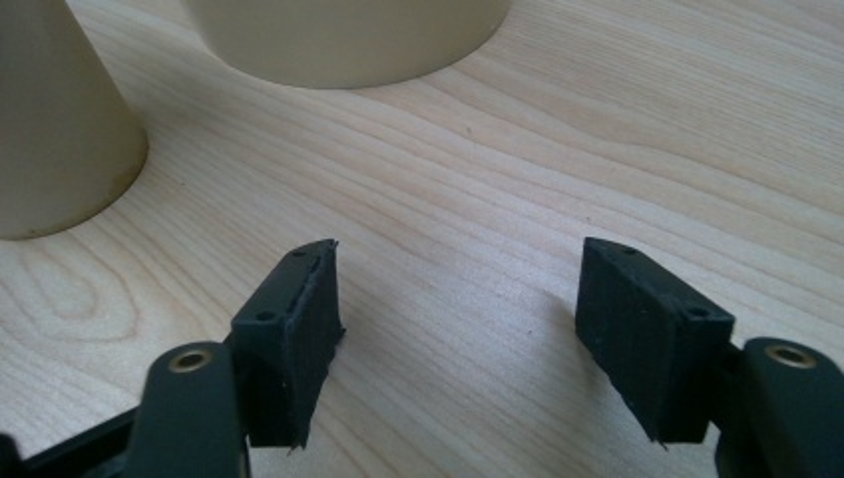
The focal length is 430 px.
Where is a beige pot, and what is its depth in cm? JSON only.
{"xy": [315, 44], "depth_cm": 13.6}
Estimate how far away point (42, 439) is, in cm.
9.4
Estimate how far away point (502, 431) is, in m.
0.10
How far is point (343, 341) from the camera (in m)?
0.10
